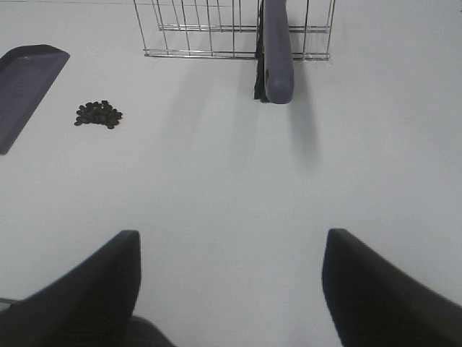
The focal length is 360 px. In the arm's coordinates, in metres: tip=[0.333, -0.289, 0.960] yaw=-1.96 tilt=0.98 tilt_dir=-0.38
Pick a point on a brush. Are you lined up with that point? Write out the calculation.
Brush: pixel (277, 53)
Going straight down, the gripper lands: below the picture
Gap right in the picture ≈ 0.047 m
Gap up in the picture ≈ 0.241 m
Picture right, in the arm's axes = (cos(yaw), sin(yaw)) = (cos(-1.96), sin(-1.96)) = (-0.379, -0.925)
Picture up, in the arm's axes = (-sin(yaw), cos(yaw)) = (0.925, -0.379)
Move = gap right * picture right + gap up * picture up = 0.047 * (-0.379, -0.925) + 0.241 * (0.925, -0.379) = (0.205, -0.135) m
Target = tip + move = (0.333, -0.289) + (0.205, -0.135) = (0.538, -0.424) m
Length of the move = sqrt(0.205^2 + (-0.135)^2) = 0.245 m
Lined up (within 0.02 m)? 0.245 >= 0.02, so no
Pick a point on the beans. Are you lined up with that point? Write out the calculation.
Beans: pixel (99, 114)
Going straight down, the gripper lands: below the picture
Gap right in the picture ≈ -0.181 m
Gap up in the picture ≈ 0.304 m
Picture right, in the arm's axes = (cos(yaw), sin(yaw)) = (cos(-1.96), sin(-1.96)) = (-0.379, -0.925)
Picture up, in the arm's axes = (-sin(yaw), cos(yaw)) = (0.925, -0.379)
Move = gap right * picture right + gap up * picture up = -0.181 * (-0.379, -0.925) + 0.304 * (0.925, -0.379) = (0.350, 0.052) m
Target = tip + move = (0.333, -0.289) + (0.350, 0.052) = (0.683, -0.237) m
Length of the move = sqrt(0.350^2 + 0.052^2) = 0.354 m
Lined up (within 0.02 m)? 0.354 >= 0.02, so no
